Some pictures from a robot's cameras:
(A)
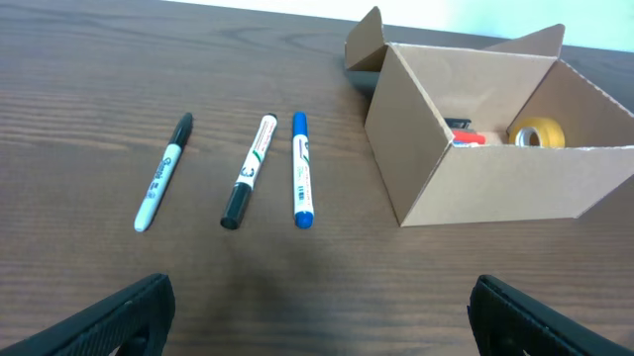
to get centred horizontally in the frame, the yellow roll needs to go left.
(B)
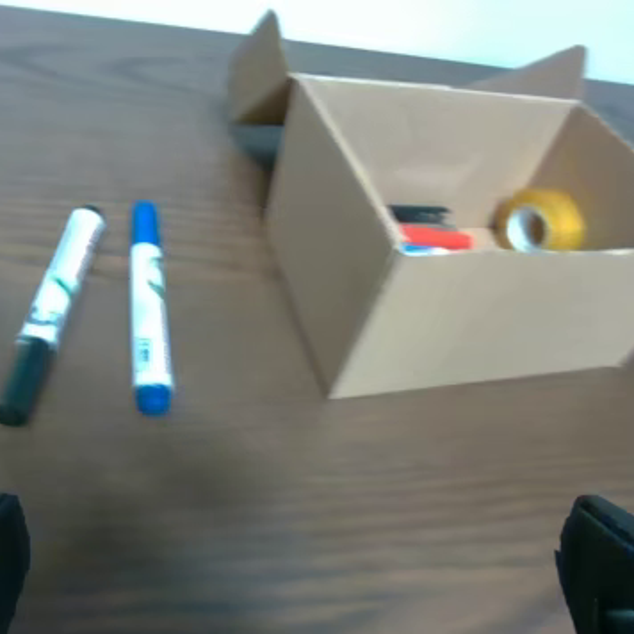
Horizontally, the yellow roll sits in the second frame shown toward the right.
